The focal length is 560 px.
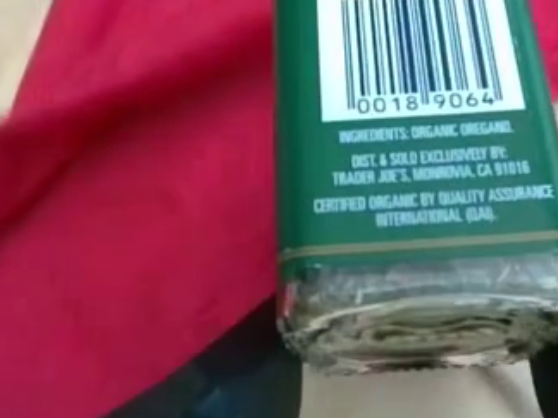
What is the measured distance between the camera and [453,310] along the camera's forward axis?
66mm

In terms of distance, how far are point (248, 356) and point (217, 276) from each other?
7.7cm

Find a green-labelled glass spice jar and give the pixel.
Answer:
(419, 119)

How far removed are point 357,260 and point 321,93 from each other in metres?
0.03

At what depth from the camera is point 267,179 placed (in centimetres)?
16.2

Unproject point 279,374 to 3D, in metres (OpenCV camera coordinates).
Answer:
(0.000, 0.025, 0.085)

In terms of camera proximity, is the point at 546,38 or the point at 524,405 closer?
the point at 524,405

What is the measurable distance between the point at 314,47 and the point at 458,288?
4.0cm

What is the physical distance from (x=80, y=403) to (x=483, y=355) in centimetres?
10.3

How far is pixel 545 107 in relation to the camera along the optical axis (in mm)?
74

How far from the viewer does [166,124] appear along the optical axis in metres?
0.17

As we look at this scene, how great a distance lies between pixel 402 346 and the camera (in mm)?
79

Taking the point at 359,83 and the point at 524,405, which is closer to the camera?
the point at 359,83

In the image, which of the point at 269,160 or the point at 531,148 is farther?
the point at 269,160

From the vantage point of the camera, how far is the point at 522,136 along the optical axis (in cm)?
7.2

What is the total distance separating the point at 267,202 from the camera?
159mm

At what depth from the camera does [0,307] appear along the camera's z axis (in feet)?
0.51

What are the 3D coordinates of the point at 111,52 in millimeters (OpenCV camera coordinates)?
(-46, -44, 167)
